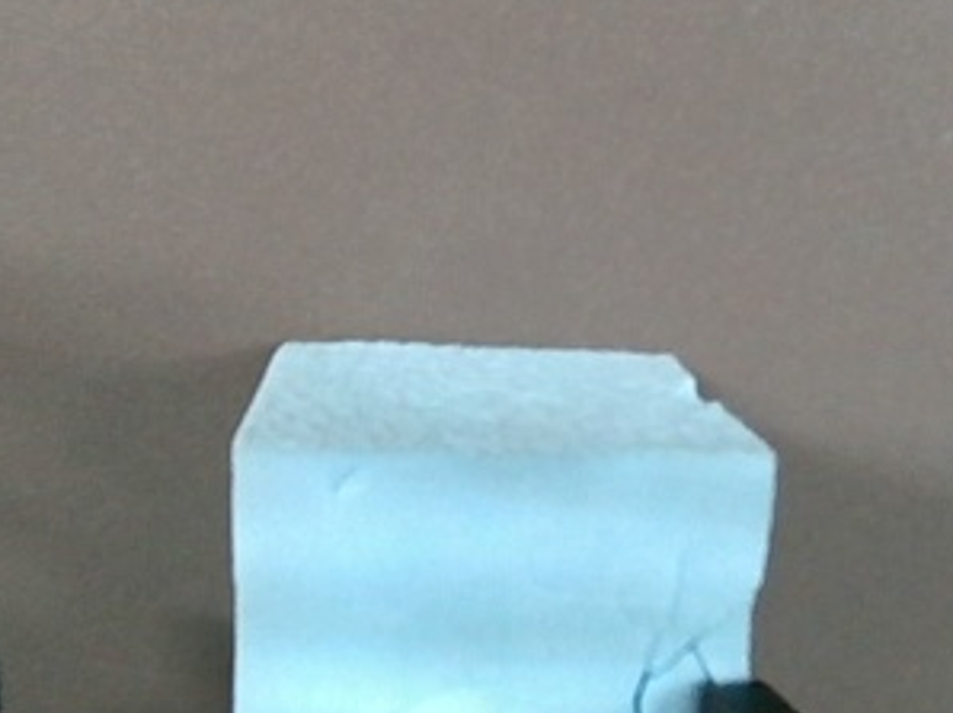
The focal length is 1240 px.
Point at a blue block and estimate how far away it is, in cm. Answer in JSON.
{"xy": [497, 551], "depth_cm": 13.5}
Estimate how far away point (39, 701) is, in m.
0.195
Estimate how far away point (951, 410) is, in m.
0.185
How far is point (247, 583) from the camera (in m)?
0.136
